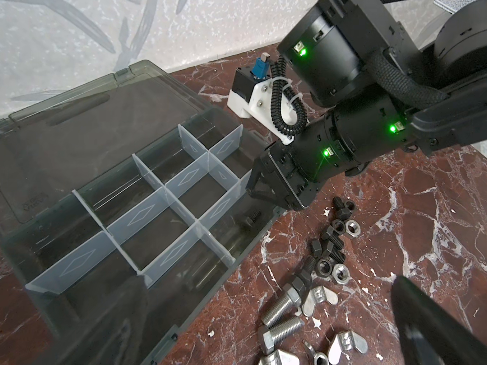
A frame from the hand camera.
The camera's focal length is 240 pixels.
### Which direction, left or right, do you sweep the black bolt @ column 329, row 234 to get it farther from the gripper, as the camera sees it?
a) left
b) right
b

### If the robot turns its camera a little to the right, does the black bolt @ column 329, row 234 move toward the middle of the view?
a) no
b) yes
b

### Sharing only one half of the picture, left or right, which half would mostly show the dark grey plastic organizer case @ column 109, row 177?
a) right
b) left
b

